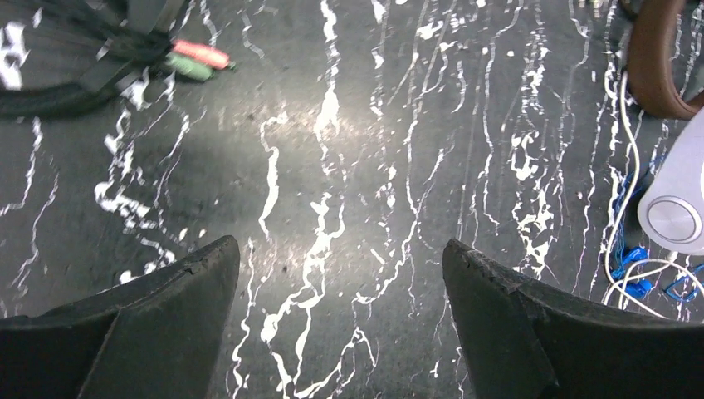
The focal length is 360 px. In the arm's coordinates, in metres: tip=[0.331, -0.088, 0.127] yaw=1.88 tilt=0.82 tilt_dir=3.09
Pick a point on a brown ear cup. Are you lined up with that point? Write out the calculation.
Brown ear cup: at (655, 67)
Going straight down, the gripper lands at: (285, 208)
Gap right in the picture ≈ 0.332 m
Gap up in the picture ≈ 0.117 m
Picture right, in the arm's axes = (cos(yaw), sin(yaw)) = (cos(1.88), sin(1.88)) = (-0.304, 0.953)
Picture up, in the arm's axes = (-sin(yaw), cos(yaw)) = (-0.953, -0.304)
Move = gap right × picture right + gap up × picture up = 0.332 × (-0.304, 0.953) + 0.117 × (-0.953, -0.304) = (-0.212, 0.281) m
New position = tip + move = (0.331, -0.088) + (-0.212, 0.281) = (0.119, 0.193) m
Length of the move = √((-0.212)² + 0.281²) = 0.352 m
Lined up (within 0.02 m)? 0.352 ≥ 0.02, so no
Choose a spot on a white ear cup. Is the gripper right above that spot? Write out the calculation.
White ear cup: at (677, 200)
Going straight down, the gripper lands at: (285, 208)
Gap right in the picture ≈ 0.366 m
Gap up in the picture ≈ -0.004 m
Picture right, in the arm's axes = (cos(yaw), sin(yaw)) = (cos(1.88), sin(1.88)) = (-0.304, 0.953)
Picture up, in the arm's axes = (-sin(yaw), cos(yaw)) = (-0.953, -0.304)
Move = gap right × picture right + gap up × picture up = 0.366 × (-0.304, 0.953) + (-0.004) × (-0.953, -0.304) = (-0.107, 0.350) m
New position = tip + move = (0.331, -0.088) + (-0.107, 0.350) = (0.224, 0.262) m
Length of the move = √((-0.107)² + 0.350²) = 0.366 m
Lined up (within 0.02 m)? 0.366 ≥ 0.02, so no
